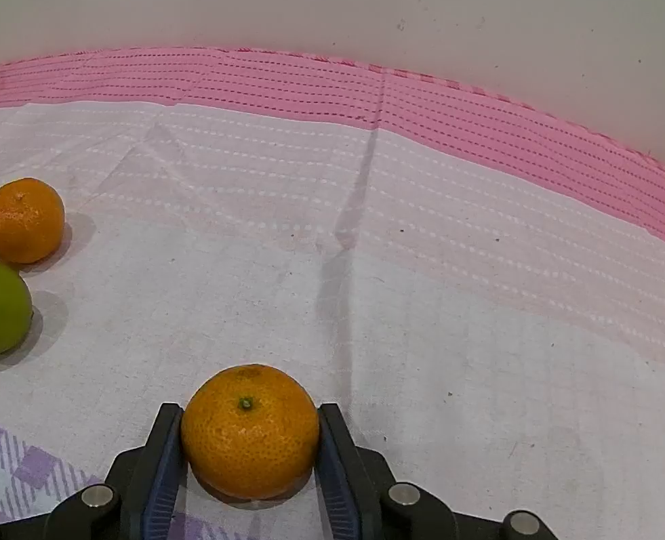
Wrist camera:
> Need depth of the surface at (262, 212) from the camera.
Roughly 0.194 meters
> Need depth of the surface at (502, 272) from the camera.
Roughly 0.189 meters
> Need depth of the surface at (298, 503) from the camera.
Roughly 0.106 meters
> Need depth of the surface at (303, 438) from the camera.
Roughly 0.100 meters
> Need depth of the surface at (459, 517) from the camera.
Roughly 0.076 meters
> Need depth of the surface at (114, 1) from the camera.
Roughly 0.342 meters
